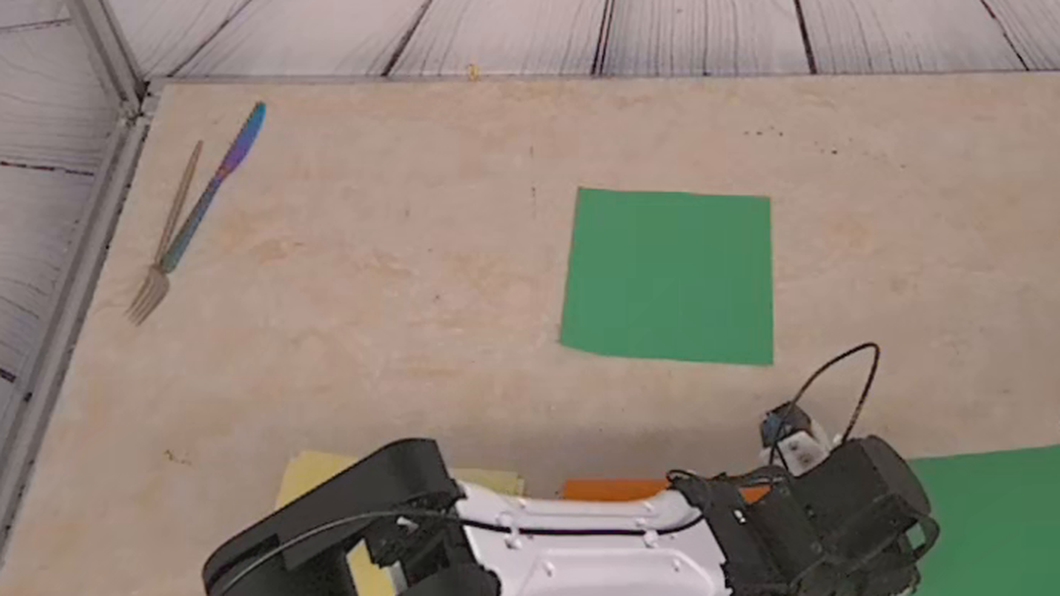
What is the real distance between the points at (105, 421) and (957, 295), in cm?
75.7
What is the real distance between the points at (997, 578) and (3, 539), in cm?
78.7
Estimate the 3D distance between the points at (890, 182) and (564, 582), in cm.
71.6
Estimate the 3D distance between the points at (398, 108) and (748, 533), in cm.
70.4
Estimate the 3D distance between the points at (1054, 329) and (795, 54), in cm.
39.7
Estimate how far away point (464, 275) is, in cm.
107.4
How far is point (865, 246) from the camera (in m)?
1.09
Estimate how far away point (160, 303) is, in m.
1.06
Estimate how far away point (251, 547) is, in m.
0.51
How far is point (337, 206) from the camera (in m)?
1.13
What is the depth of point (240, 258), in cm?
109.0
